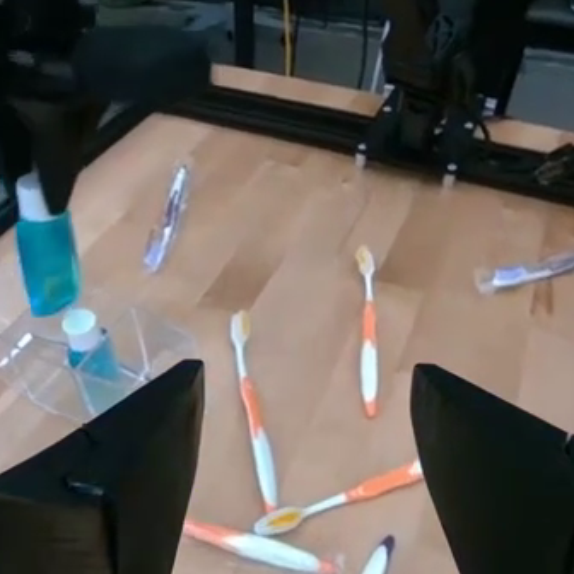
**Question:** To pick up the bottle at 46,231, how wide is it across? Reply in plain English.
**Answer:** Roughly 33 mm.

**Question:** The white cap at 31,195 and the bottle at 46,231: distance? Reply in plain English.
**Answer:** That's roughly 23 mm.

